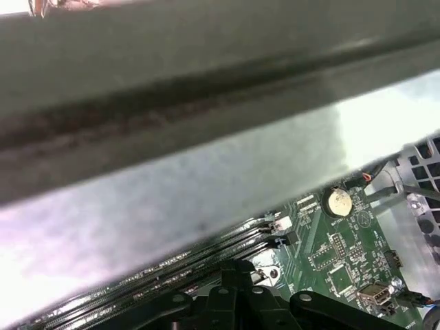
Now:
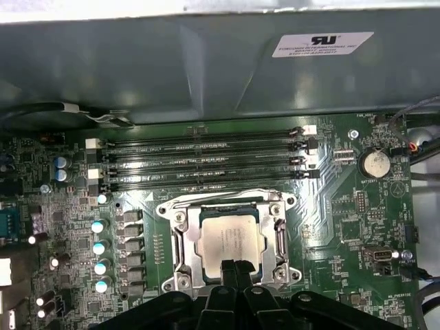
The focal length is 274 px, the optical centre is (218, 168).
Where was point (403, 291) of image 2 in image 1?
[408, 321]
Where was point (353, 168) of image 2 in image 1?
[320, 213]
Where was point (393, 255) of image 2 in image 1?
[390, 291]
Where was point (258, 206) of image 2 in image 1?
hidden
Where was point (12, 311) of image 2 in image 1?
out of view
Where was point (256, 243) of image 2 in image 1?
out of view
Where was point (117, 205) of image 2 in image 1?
out of view
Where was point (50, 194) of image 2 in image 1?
out of view
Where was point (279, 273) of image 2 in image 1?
out of view
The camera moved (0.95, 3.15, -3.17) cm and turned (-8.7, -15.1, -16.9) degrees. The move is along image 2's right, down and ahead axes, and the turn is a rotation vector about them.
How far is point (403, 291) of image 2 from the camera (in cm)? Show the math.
In image 1: (408, 321)
Lens distortion: small
With the camera's turn undone = (408, 321) rotated by (8.7, 15.1, 16.9) degrees = (453, 361)
Disparity in y = 361 - 291 = 70 px
Pixels from centre = 361 - 168 = 193 px
Depth = (focal length * move down - pixels from centre * move ahead) / disparity = (274 * 3.15 - 193 * (-3.17)) / 70 = (863.1 - (-611.81)) / 70 = 1474.91 / 70 = 21.1 cm
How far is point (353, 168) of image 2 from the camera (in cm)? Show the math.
In image 1: (320, 213)
Lens distortion: small
With the camera's turn undone = (320, 213) rotated by (8.7, 15.1, 16.9) degrees = (394, 217)
Disparity in y = 217 - 168 = 49 px
Pixels from centre = 217 - 168 = 49 px
Depth = (focal length * move down - pixels from centre * move ahead) / disparity = (274 * 3.15 - 49 * (-3.17)) / 49 = (863.1 - (-155.33)) / 49 = 1018.43 / 49 = 20.8 cm
